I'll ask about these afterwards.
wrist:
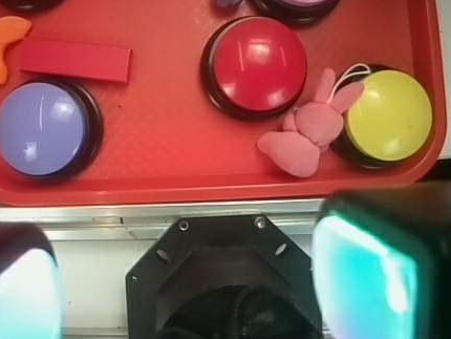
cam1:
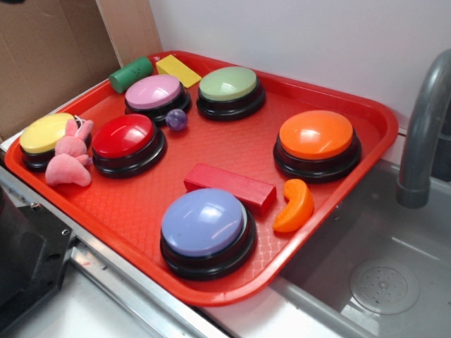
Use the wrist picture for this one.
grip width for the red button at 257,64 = 3.3 in.
